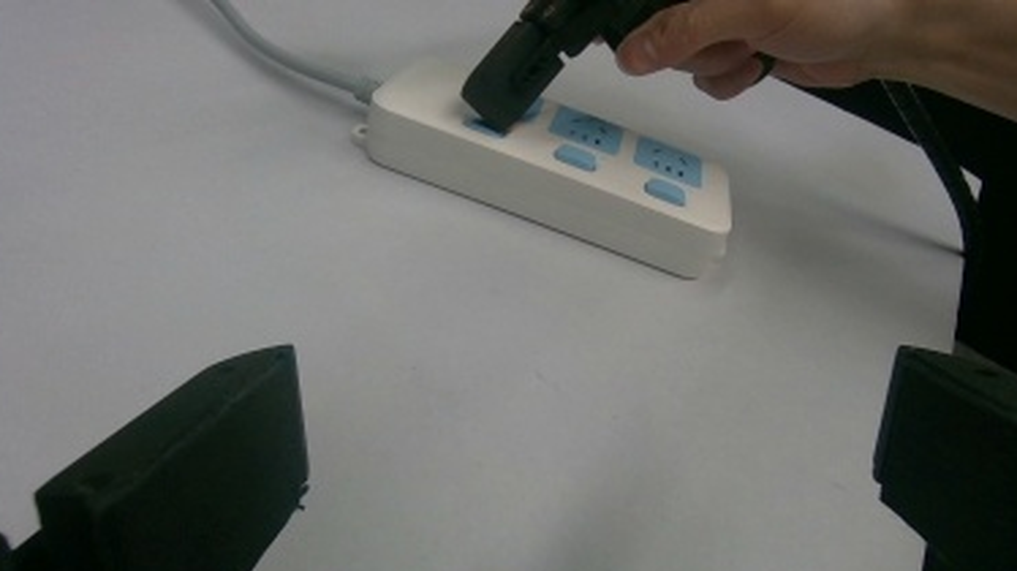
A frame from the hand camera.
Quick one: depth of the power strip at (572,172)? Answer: The power strip at (572,172) sits about 25.0 cm away.
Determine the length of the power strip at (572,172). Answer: Roughly 16.2 cm at its longest.
